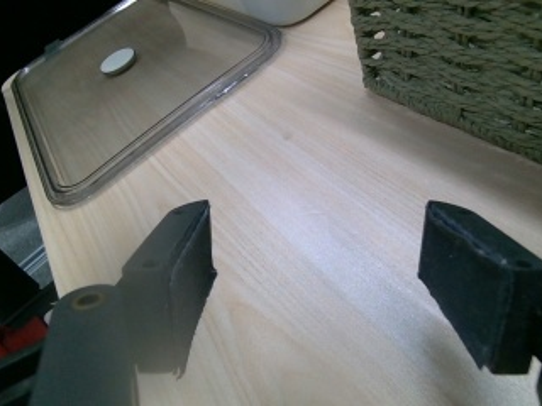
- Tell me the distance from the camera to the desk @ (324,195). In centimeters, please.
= 17.4
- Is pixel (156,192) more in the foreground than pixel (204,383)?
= nope
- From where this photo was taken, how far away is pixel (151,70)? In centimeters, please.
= 31.9
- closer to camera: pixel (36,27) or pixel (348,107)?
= pixel (348,107)
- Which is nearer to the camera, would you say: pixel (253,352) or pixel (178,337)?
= pixel (178,337)
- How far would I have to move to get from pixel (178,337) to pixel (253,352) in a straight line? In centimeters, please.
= 7.3
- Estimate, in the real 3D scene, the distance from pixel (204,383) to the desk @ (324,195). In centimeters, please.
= 9.5
